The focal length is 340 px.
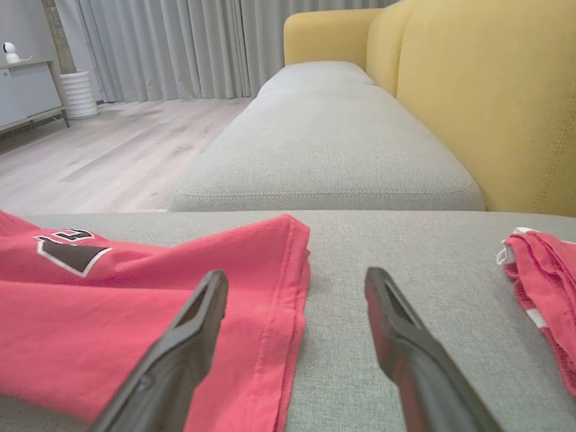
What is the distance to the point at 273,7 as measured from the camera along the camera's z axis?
3.335 metres

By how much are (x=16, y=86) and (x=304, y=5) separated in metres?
2.427

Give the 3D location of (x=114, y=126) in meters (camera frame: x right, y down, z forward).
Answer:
(-1.351, -0.688, 2.740)

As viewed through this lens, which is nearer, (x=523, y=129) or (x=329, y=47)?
(x=523, y=129)

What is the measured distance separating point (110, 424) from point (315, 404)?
0.149m

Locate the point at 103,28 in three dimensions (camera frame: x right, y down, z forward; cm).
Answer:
(-183.0, -185.5, 354.6)

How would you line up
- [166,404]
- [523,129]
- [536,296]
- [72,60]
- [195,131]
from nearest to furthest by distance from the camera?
[166,404] → [536,296] → [523,129] → [195,131] → [72,60]

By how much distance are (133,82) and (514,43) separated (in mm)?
3941

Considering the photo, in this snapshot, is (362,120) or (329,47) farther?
(329,47)

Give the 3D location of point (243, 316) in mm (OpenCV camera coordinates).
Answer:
(-30, 67, 221)

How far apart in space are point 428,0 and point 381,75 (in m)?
0.577

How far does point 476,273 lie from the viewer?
0.282 m

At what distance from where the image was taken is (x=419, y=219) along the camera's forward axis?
393 mm

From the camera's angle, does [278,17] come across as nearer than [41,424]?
No

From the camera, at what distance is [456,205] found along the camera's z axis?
21.78 inches

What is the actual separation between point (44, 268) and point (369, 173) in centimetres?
47.7

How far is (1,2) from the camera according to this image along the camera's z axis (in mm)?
2505

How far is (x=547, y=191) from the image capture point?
19.80 inches

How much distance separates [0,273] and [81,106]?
3.439 metres

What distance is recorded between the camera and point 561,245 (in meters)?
0.231

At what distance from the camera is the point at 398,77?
1463 millimetres

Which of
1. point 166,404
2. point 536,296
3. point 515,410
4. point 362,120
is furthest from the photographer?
point 362,120

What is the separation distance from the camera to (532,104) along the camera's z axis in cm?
51.1
